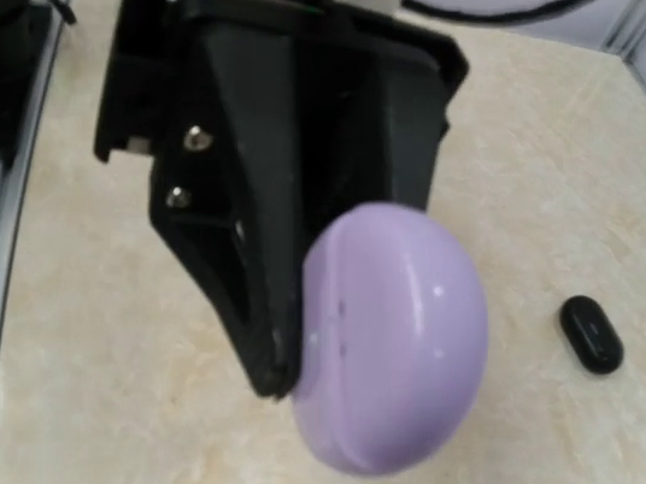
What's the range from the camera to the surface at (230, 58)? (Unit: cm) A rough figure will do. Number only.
13
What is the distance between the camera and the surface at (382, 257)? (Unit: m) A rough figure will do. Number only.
0.10
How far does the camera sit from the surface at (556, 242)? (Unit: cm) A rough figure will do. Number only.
53
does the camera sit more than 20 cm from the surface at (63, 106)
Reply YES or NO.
YES
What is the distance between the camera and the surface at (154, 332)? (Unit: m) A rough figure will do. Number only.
0.38
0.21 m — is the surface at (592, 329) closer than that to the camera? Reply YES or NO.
NO
